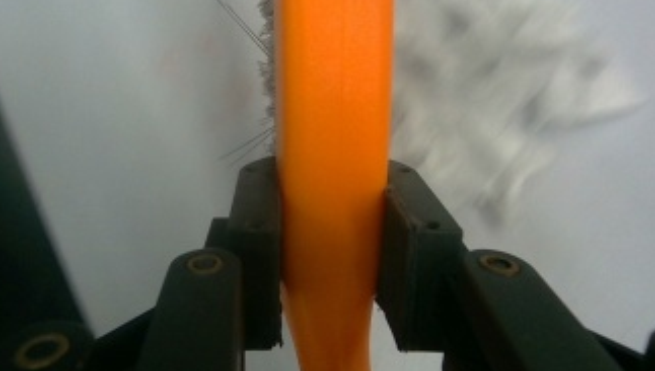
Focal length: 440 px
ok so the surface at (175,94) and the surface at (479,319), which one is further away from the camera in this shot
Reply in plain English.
It would be the surface at (175,94).
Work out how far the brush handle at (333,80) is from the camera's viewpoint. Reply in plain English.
I'd estimate 8.4 centimetres.
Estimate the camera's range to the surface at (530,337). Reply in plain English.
It's 5.9 centimetres away.
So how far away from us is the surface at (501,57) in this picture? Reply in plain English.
The camera is 21.6 centimetres from the surface at (501,57).
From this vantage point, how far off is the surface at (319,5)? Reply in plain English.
8.1 centimetres from the camera.
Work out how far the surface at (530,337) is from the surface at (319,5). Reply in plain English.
They're about 6.3 centimetres apart.
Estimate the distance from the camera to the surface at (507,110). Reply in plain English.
It's about 21.3 centimetres away.
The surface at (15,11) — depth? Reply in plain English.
Somewhere near 20.6 centimetres.
